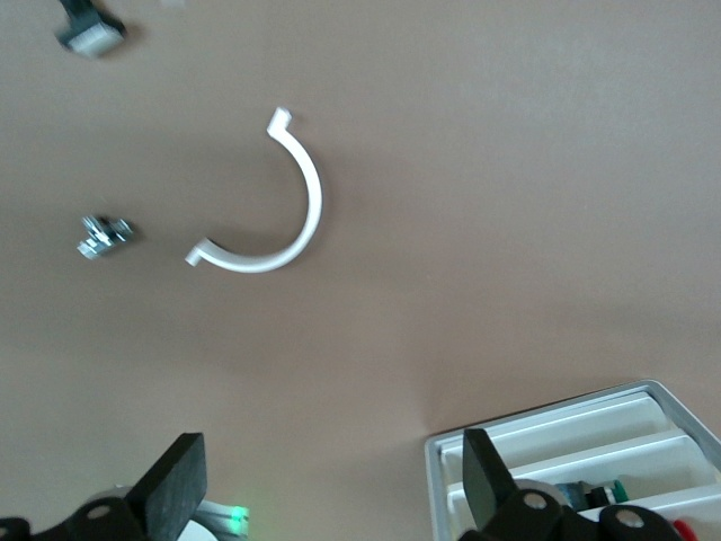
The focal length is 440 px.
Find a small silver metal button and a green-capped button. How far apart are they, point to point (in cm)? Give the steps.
Small silver metal button: pixel (103, 234), depth ≈ 47.3 cm
Green-capped button: pixel (604, 493), depth ≈ 44.6 cm
Gap across the image ≈ 59.7 cm
Depth gap = 47.3 − 44.6 = 2.7 cm
Total distance = √(gap across the image² + depth gap²) = √(59.7² + 2.7²) = 59.8 cm
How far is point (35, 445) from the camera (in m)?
0.62
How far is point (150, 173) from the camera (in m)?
0.46
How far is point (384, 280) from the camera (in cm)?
48.8
